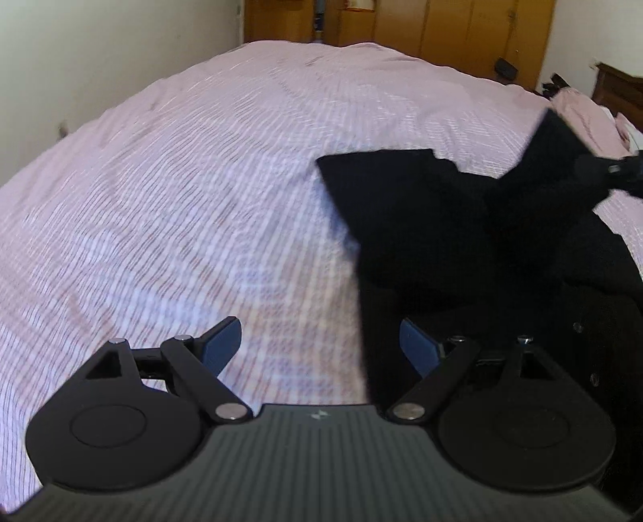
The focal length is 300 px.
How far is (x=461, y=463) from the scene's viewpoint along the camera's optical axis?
0.043 m

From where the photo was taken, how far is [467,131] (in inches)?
20.31

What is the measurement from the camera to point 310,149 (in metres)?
0.372

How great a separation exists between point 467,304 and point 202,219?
0.245 m

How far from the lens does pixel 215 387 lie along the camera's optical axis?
72mm

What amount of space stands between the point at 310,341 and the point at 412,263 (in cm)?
10.9

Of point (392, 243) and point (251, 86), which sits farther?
point (251, 86)

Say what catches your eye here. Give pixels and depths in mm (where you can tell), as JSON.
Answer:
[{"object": "black garment", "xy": [422, 217], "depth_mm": 282}, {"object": "dark wooden headboard", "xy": [618, 92]}, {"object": "pink striped bed cover", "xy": [181, 200], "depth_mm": 286}]

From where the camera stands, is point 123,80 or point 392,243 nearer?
point 392,243

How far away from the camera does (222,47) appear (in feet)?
8.636

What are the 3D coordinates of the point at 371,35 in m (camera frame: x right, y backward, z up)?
(0.465, -2.319, 2.146)

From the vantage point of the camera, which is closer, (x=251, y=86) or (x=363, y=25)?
(x=251, y=86)

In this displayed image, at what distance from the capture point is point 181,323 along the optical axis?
0.629 feet

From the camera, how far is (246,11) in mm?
2659

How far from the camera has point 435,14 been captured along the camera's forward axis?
1.958m

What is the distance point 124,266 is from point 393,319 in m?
0.224

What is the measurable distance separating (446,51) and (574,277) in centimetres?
289.2

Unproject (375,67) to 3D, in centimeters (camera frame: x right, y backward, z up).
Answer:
(18.0, -88.6, 65.8)
